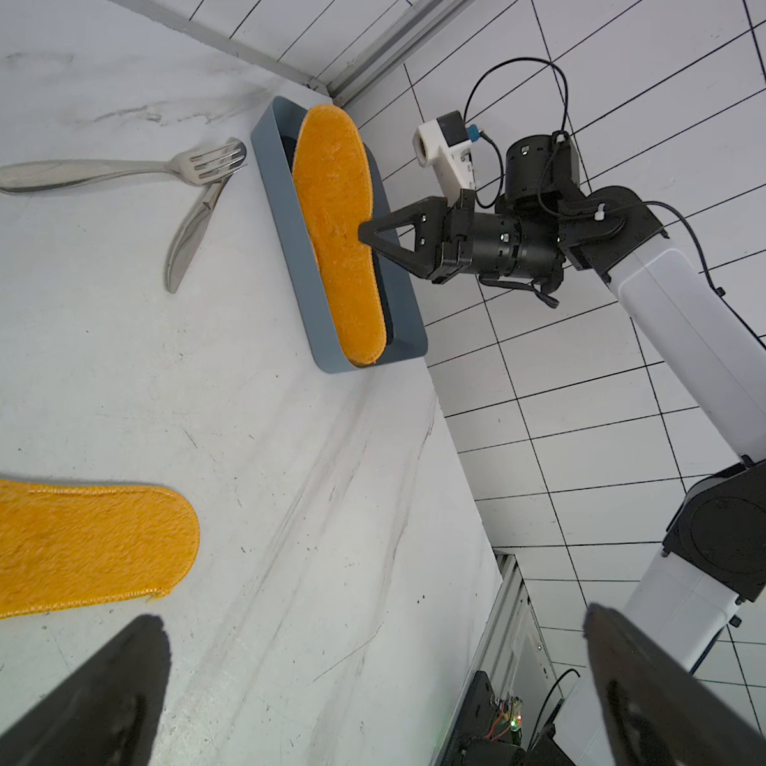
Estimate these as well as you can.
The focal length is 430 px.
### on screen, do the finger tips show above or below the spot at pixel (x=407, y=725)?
Above

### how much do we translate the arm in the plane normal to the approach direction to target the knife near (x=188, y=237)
Left 142 mm and up 30 mm

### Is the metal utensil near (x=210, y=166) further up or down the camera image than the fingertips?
Up

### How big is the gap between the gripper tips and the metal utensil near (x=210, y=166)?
About 394 mm

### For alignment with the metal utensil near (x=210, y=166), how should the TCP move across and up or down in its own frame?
Left 136 mm and up 78 mm

